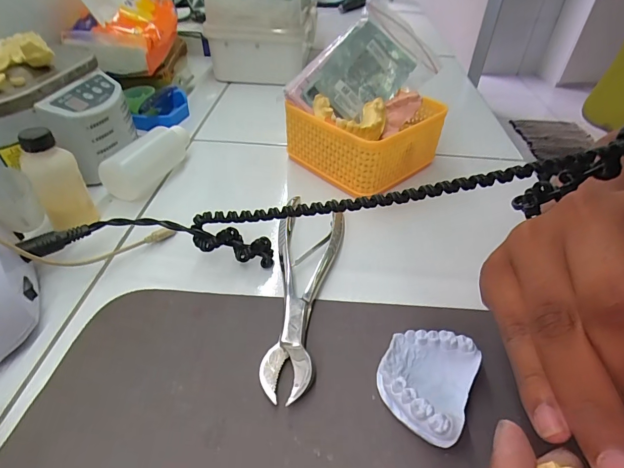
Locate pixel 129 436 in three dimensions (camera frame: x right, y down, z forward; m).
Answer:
(-0.098, 0.108, 0.201)

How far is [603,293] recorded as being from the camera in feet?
0.395

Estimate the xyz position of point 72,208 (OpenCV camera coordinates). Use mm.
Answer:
(-197, -21, 308)

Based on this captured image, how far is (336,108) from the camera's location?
0.394m

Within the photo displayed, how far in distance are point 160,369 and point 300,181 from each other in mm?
273

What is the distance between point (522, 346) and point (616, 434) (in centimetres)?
4.0

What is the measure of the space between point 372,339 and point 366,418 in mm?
50

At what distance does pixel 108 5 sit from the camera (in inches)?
18.02

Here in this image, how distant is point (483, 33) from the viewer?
2.342 m

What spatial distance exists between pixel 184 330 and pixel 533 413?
203 millimetres

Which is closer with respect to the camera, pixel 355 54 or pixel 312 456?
pixel 312 456

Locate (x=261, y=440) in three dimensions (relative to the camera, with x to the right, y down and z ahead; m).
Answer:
(-0.027, 0.110, 0.201)

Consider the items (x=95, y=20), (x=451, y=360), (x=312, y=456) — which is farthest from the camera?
(x=95, y=20)

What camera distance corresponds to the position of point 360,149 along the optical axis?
0.337m

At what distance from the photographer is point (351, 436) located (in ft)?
0.673

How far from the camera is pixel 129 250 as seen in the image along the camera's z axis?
0.982 ft

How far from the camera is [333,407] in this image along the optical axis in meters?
0.217

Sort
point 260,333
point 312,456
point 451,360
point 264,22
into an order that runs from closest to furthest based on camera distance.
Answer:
point 312,456 → point 451,360 → point 260,333 → point 264,22

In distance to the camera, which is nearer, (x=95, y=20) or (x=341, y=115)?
(x=341, y=115)

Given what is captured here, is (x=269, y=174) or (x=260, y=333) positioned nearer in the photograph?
(x=260, y=333)

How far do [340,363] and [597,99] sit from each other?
164.9 centimetres

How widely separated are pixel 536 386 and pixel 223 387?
0.537 ft

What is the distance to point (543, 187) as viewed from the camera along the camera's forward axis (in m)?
0.266
